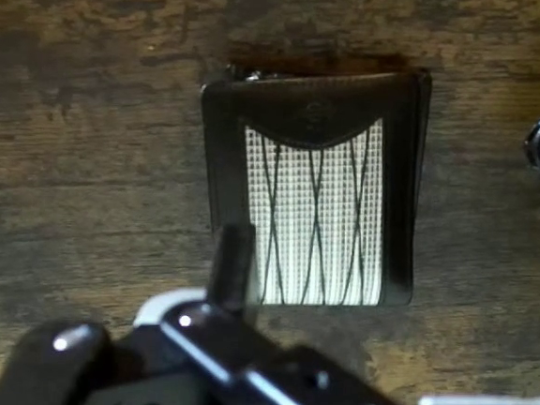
Camera-to-spot at (479, 63) range? (in m) Relative to the camera, the spot at (479, 63) sits at a depth of 0.293 metres.
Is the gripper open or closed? Can't tell from this view
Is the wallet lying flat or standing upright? Lying flat
So how far away from us is the spot at (296, 158) in this picture? (in m) The spot at (296, 158) has a depth from the camera of 0.291 metres.
Of the wallet seen at (317, 200) and the spot at (202, 267), which lies nearer to the camera? Depth-wise, of the wallet seen at (317, 200) and the spot at (202, 267), the nearer is the wallet seen at (317, 200).
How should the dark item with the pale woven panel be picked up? Grip it gently by its edges
whats closer to the camera the spot at (424, 300) or the spot at (37, 14) Of the spot at (37, 14) and the spot at (424, 300), the one nearer the lens is the spot at (37, 14).
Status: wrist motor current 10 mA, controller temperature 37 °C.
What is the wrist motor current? 10 mA
